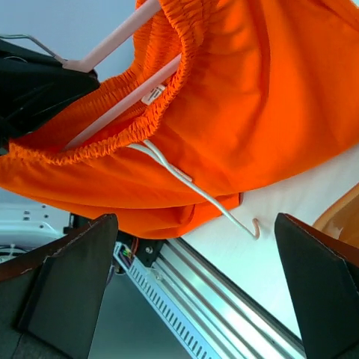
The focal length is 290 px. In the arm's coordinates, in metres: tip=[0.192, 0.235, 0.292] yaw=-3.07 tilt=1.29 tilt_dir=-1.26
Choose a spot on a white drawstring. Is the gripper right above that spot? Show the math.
White drawstring: pixel (180, 176)
Where the gripper would land: (347, 256)
Gap right in the picture ≈ -0.119 m
Gap up in the picture ≈ 0.086 m
Picture right, in the arm's axes = (cos(yaw), sin(yaw)) = (cos(-3.07), sin(-3.07)) = (-0.997, -0.072)
Picture up, in the arm's axes = (-sin(yaw), cos(yaw)) = (0.072, -0.997)
Move = gap right × picture right + gap up × picture up = -0.119 × (-0.997, -0.072) + 0.086 × (0.072, -0.997) = (0.125, -0.077) m
Goal = tip + move = (0.192, 0.235) + (0.125, -0.077) = (0.317, 0.158) m
Length of the move = √(0.125² + (-0.077)²) = 0.147 m
Lined up (within 0.02 m)? 0.147 ≥ 0.02, so no
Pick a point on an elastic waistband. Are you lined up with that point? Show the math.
Elastic waistband: pixel (105, 142)
Where the gripper would land: (347, 256)
Gap right in the picture ≈ -0.132 m
Gap up in the picture ≈ 0.099 m
Picture right, in the arm's axes = (cos(yaw), sin(yaw)) = (cos(-3.07), sin(-3.07)) = (-0.997, -0.072)
Picture up, in the arm's axes = (-sin(yaw), cos(yaw)) = (0.072, -0.997)
Move = gap right × picture right + gap up × picture up = -0.132 × (-0.997, -0.072) + 0.099 × (0.072, -0.997) = (0.139, -0.089) m
Goal = tip + move = (0.192, 0.235) + (0.139, -0.089) = (0.331, 0.146) m
Length of the move = √(0.139² + (-0.089)²) = 0.165 m
Lined up (within 0.02 m)? 0.165 ≥ 0.02, so no
